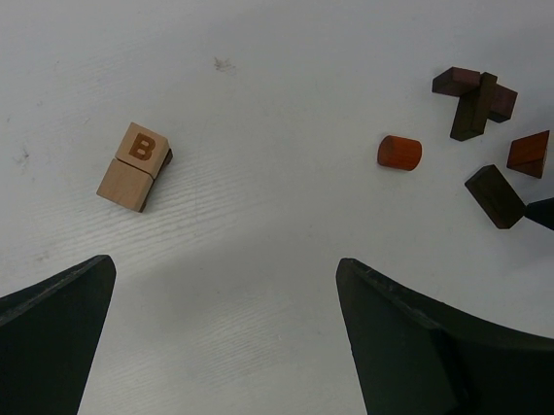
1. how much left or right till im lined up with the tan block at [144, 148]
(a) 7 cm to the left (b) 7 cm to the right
(a) 7 cm to the left
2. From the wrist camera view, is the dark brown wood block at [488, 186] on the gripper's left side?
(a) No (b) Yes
(a) No
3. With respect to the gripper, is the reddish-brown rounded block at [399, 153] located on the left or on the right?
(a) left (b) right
(b) right
